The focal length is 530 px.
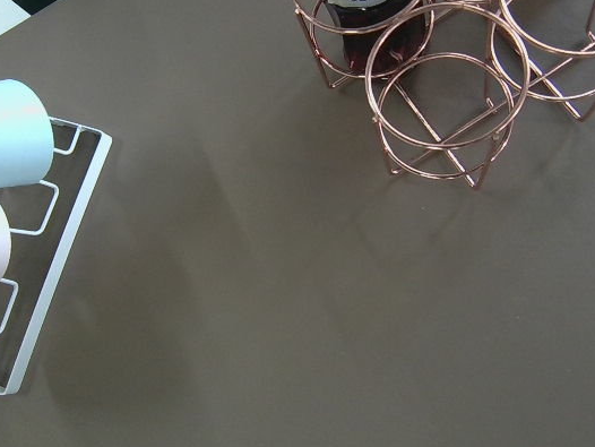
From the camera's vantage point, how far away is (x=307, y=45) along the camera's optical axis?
17.04 inches

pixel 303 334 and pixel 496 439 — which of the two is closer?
pixel 496 439

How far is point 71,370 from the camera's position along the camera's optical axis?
0.428m

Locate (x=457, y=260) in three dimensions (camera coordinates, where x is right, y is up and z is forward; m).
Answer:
(0.114, -0.027, 0.372)

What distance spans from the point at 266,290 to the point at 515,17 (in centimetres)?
28.3

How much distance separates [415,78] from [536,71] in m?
0.088

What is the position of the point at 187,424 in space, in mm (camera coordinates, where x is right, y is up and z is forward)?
(-81, -149, 397)

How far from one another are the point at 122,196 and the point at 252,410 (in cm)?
20.5

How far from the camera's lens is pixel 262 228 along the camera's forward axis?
16.22 inches

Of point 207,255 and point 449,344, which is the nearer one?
point 449,344

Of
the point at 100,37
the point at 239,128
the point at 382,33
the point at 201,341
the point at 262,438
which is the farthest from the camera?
the point at 100,37

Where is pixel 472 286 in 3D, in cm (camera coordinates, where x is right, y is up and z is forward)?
(12.2, -4.4, 36.6)

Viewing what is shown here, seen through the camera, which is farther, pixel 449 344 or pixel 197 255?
pixel 197 255

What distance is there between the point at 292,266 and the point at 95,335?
0.558 feet

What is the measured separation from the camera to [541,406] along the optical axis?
342 millimetres

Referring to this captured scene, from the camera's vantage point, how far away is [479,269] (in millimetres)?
367

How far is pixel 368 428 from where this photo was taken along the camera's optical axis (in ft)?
1.199

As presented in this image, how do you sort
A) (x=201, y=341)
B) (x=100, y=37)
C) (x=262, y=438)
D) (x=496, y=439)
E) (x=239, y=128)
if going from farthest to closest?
(x=100, y=37)
(x=239, y=128)
(x=201, y=341)
(x=262, y=438)
(x=496, y=439)

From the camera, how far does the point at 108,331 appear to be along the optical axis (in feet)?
1.400

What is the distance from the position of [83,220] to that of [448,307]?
0.306 m

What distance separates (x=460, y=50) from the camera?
401 millimetres

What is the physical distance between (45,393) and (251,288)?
0.189m

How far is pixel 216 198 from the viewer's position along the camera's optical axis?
16.79 inches
